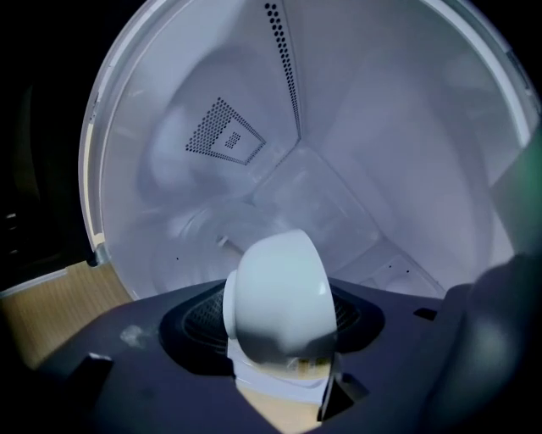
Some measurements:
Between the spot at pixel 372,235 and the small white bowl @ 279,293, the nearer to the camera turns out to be the small white bowl @ 279,293.
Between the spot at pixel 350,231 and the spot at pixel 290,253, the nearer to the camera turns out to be the spot at pixel 290,253.
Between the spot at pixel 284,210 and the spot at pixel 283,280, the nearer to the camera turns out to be the spot at pixel 283,280.
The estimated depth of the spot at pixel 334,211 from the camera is 24.3 centimeters.
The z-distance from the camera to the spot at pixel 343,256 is 25.6 centimeters.
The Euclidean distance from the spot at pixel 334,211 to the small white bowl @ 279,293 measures 22.7 centimeters.
